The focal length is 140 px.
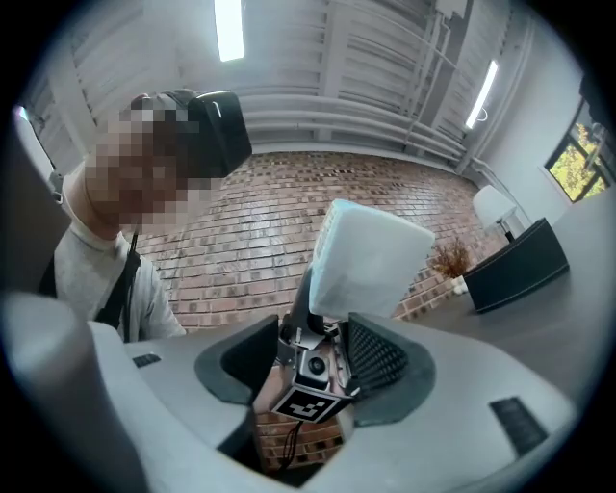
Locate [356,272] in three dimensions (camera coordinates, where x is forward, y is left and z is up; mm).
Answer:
(89, -30, -17)

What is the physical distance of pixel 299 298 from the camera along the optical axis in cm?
13.2

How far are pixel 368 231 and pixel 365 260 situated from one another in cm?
1.8

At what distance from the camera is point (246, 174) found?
0.944 meters

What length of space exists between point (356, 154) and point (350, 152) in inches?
2.56

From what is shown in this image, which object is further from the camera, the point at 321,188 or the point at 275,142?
the point at 275,142

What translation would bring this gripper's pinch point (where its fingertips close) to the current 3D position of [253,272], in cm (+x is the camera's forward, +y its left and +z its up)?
(47.8, 22.7, -6.1)

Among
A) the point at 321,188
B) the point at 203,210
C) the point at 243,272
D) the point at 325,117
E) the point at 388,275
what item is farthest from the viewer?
the point at 325,117

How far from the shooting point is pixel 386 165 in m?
1.313

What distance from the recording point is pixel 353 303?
0.320 feet

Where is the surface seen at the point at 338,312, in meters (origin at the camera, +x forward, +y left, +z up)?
(0.101, -0.021, -0.049)

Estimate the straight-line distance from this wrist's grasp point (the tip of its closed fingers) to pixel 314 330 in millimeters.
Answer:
51

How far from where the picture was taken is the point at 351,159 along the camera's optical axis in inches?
49.31

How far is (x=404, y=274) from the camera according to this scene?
0.088 metres

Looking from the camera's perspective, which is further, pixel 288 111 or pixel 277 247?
pixel 288 111

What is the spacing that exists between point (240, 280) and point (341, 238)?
1.918ft

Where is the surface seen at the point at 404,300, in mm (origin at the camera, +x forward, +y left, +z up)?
(574, -437, -252)

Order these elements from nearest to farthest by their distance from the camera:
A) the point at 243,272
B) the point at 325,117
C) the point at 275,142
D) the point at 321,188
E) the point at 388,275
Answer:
the point at 388,275 → the point at 243,272 → the point at 321,188 → the point at 325,117 → the point at 275,142

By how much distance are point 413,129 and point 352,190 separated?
1508 mm

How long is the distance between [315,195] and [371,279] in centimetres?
85.2

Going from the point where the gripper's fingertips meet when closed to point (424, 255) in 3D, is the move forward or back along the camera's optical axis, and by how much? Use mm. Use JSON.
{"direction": "back", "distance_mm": 24}

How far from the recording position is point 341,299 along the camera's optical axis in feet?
0.318

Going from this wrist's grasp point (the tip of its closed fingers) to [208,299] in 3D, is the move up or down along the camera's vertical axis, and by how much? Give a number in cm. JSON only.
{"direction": "down", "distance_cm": 16.7}

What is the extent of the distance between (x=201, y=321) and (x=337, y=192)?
100.4 cm

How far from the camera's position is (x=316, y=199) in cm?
85.5

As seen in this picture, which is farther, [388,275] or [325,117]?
[325,117]

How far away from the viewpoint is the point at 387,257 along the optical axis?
84 mm
